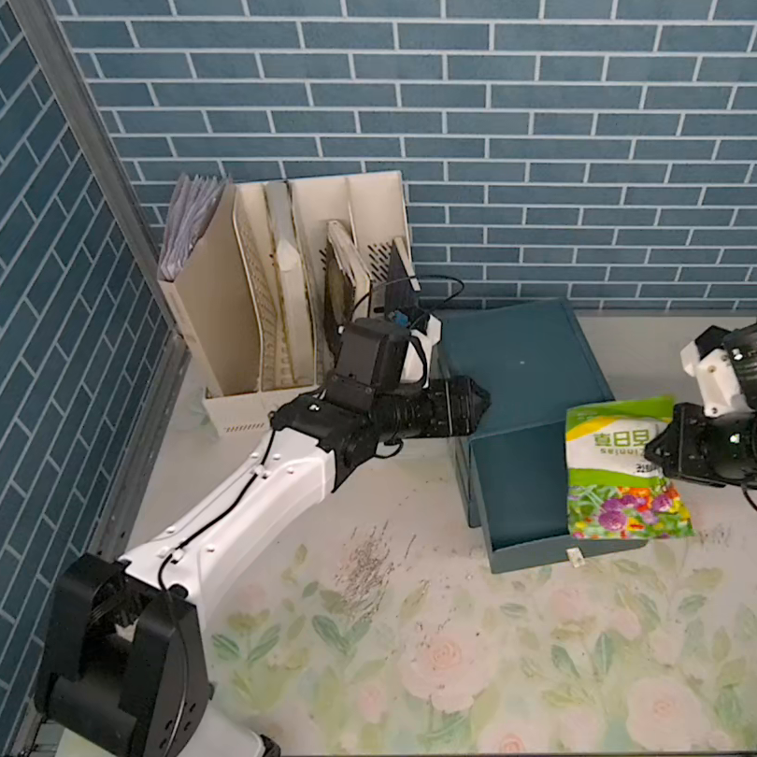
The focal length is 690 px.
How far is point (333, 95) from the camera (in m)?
0.96
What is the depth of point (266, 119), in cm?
98.7
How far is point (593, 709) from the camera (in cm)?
82.3
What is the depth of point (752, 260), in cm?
118.8
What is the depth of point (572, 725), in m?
0.81
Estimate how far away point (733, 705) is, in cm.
82.5
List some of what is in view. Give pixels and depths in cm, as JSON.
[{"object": "dark striped notebook", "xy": [384, 259], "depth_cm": 117.5}, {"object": "purple folder stack", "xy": [193, 204], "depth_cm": 95.1}, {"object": "beige patterned book", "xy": [348, 274], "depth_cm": 98.6}]
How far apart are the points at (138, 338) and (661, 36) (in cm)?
92.7
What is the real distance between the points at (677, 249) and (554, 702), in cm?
73.5
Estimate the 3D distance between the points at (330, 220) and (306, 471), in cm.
60.4
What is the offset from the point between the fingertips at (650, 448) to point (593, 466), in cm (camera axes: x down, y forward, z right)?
2.0, 0.3, -5.9
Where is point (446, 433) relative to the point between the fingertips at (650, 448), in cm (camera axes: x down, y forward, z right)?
-1.3, 3.3, -21.3
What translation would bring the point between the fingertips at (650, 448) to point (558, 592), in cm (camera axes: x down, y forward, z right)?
21.3, 20.3, -7.3
